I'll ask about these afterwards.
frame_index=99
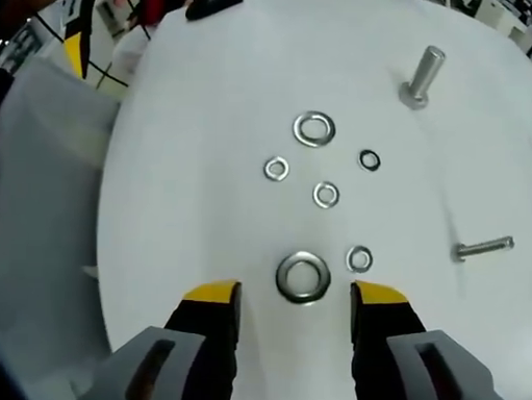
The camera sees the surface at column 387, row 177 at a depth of 14.9 centimetres.
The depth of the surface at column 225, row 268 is 14.5 centimetres.
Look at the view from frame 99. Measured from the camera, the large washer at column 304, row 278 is 13.6 centimetres away.
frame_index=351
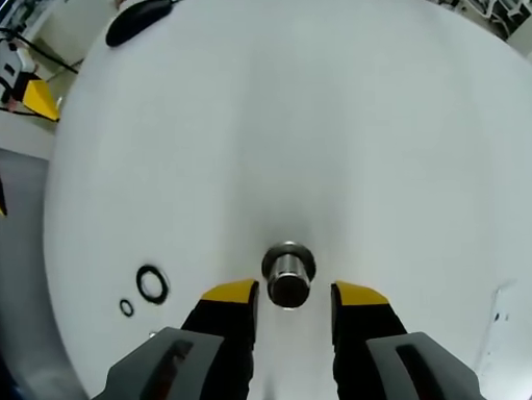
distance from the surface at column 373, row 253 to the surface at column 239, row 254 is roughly 9.7 centimetres
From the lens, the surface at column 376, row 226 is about 14.7 centimetres away.
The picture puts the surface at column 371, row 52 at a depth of 16.3 centimetres.
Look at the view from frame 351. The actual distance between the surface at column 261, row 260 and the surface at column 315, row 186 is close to 6.5 centimetres.
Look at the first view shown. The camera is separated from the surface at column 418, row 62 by 18.7 centimetres.
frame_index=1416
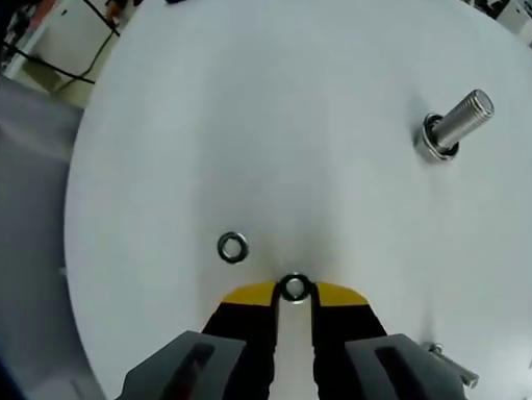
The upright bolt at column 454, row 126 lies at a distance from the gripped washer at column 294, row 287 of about 13.7 centimetres.
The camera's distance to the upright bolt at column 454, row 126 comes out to 9.0 centimetres.
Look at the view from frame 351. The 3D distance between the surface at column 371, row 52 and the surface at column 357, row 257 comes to 19.1 centimetres.
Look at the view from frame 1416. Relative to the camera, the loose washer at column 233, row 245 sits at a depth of 13.0 centimetres.
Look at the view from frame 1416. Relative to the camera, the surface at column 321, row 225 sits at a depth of 12.7 centimetres.
